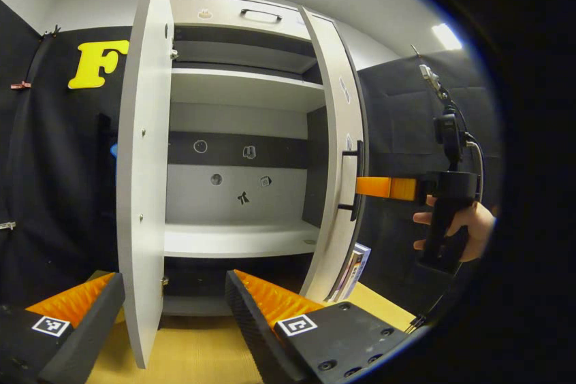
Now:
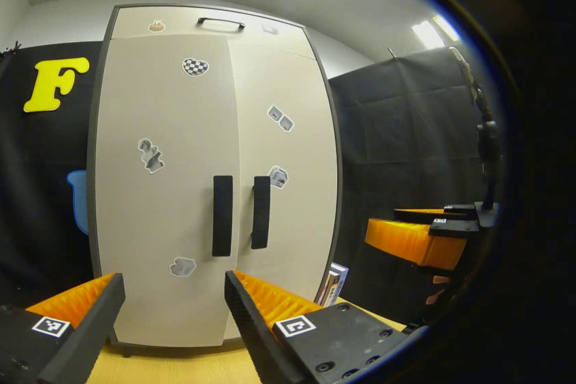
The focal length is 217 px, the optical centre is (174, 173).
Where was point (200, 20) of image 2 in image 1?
[242, 11]
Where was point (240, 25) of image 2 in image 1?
[277, 17]
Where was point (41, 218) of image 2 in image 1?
[82, 190]
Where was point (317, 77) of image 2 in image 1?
[346, 69]
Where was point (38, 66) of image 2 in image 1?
[81, 47]
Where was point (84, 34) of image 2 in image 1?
[121, 19]
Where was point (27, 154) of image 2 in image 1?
[71, 128]
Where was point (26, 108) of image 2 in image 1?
[70, 85]
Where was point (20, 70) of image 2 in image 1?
[61, 51]
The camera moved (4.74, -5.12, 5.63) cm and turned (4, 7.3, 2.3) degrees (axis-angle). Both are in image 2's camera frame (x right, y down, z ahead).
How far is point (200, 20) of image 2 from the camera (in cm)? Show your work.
Same point in image 1: (242, 11)
Lens distortion: too large to triangulate
Depth ≈ 39.6 cm
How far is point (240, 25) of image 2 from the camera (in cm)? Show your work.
Same point in image 1: (277, 17)
Lens distortion: too large to triangulate
Depth ≈ 39.9 cm
